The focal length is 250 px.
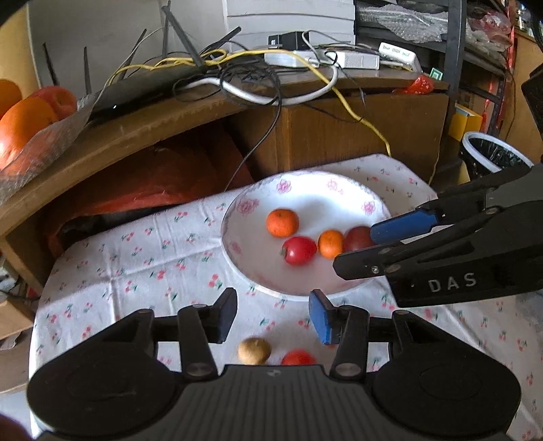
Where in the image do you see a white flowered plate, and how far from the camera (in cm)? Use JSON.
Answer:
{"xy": [257, 200], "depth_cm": 30.6}

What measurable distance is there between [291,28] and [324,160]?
42.9 centimetres

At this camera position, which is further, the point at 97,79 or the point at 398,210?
the point at 97,79

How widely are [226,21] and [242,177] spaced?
40.2 cm

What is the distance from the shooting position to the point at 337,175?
0.31 meters

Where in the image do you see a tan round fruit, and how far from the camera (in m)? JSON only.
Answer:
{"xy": [255, 350], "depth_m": 0.180}

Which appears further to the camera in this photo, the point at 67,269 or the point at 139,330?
the point at 67,269

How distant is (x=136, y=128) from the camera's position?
0.693 feet

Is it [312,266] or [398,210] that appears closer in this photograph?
[312,266]

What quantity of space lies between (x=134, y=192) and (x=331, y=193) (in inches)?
10.25

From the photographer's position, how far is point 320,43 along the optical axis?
47.8 centimetres

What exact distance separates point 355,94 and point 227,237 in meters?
0.29

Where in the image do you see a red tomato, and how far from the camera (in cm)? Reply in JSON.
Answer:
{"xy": [299, 250], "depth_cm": 23.9}

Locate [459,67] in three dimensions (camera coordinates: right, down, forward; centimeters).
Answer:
(44.5, -40.0, 37.4)

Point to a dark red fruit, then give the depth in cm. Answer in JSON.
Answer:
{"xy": [356, 238], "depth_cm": 21.3}

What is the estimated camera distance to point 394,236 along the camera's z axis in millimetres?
174

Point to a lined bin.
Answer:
(491, 159)

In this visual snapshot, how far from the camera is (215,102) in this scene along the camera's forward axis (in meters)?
0.24

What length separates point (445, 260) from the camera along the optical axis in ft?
0.27

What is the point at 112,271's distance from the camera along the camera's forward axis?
26.0 centimetres

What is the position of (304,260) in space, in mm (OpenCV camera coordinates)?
(30, 25, 242)

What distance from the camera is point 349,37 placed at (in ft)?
1.82
